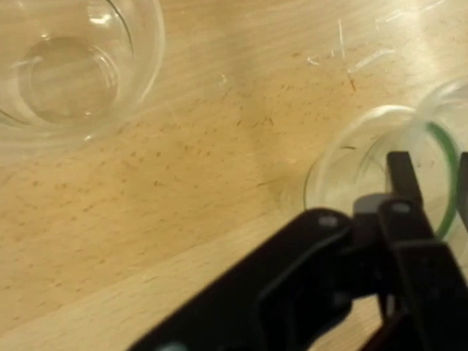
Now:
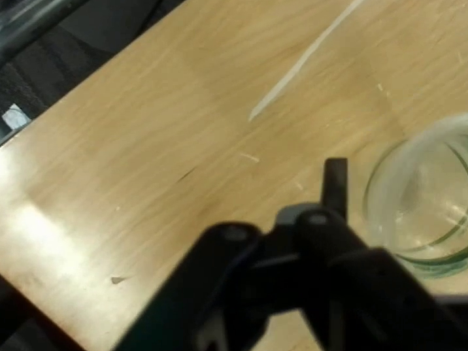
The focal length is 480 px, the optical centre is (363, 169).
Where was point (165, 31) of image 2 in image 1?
out of view
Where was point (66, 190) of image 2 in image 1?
out of view
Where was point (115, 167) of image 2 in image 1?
out of view
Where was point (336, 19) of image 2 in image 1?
out of view
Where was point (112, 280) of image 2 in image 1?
out of view
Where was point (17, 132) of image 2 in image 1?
out of view
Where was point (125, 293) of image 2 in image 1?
out of view
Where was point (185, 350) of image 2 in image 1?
on the gripper
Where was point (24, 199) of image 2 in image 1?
out of view
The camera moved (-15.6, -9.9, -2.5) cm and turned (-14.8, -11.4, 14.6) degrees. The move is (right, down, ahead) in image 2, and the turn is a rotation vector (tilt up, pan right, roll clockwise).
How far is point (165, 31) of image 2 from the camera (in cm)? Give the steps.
Match in image 1: out of view, so can't triangulate
Depth by eye ≈ 27.0 cm
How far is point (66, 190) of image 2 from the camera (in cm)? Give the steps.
Match in image 1: out of view, so can't triangulate
Depth by eye ≈ 26.8 cm
